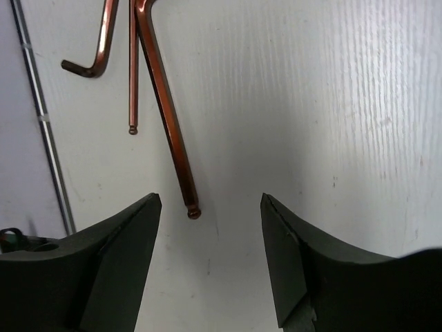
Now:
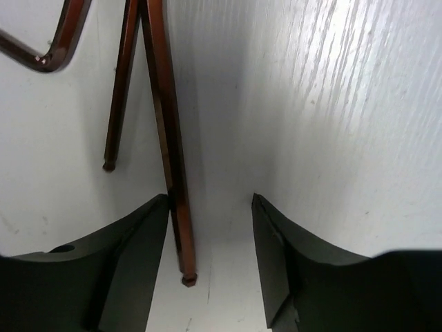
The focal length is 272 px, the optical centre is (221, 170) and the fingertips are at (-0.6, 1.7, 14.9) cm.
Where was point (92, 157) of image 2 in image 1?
[122, 126]
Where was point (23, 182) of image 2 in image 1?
[85, 159]
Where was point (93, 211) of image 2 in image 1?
[128, 171]
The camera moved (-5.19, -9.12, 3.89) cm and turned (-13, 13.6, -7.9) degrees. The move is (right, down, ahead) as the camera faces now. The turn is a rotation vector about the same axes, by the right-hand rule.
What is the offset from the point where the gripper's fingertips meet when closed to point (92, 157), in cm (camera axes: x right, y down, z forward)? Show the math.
In image 1: (122, 126)
Lens distortion: small
Corrected for the turn = (122, 126) rotated by (13, -13.6, 7.9) degrees = (42, 27)
Disparity in y = 27 - 157 = -130 px
Pixels from centre = 27 - 170 = -143 px
Depth = (focal length * move down - pixels from centre * move ahead) / disparity = (272 * (-9.12) - (-143) * 3.89) / (-130) = (-2480.64 - (-556.27)) / (-130) = -1924.37 / (-130) = 14.8 cm
Right of the camera = (x - centre x) * depth / focal length = (92 - 221) * 14.8 / 272 = -7.0 cm
Down from the camera = (y - centre y) * depth / focal length = (157 - 170) * 14.8 / 272 = -0.7 cm
From the fingertips = (right, down, depth) - fingertips = (-7.0, -0.7, 14.8) - (-0.6, 1.7, 14.9) = (-6.4, -2.4, -0.1) cm
Between the fingers? no
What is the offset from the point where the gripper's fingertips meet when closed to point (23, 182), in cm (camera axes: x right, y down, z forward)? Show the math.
In image 1: (85, 159)
Lens distortion: small
Corrected for the turn = (85, 159) rotated by (13, -13.6, 7.9) degrees = (-10, 59)
Disparity in y = 59 - 182 = -123 px
Pixels from centre = 59 - 170 = -111 px
Depth = (focal length * move down - pixels from centre * move ahead) / disparity = (272 * (-9.12) - (-111) * 3.89) / (-123) = (-2480.64 - (-431.79)) / (-123) = -2048.85 / (-123) = 16.7 cm
Right of the camera: about -12.4 cm
Down from the camera: about 0.8 cm
From the fingertips = (right, down, depth) - fingertips = (-12.4, 0.8, 16.7) - (-0.6, 1.7, 14.9) = (-11.8, -0.9, 1.8) cm
Between the fingers? no
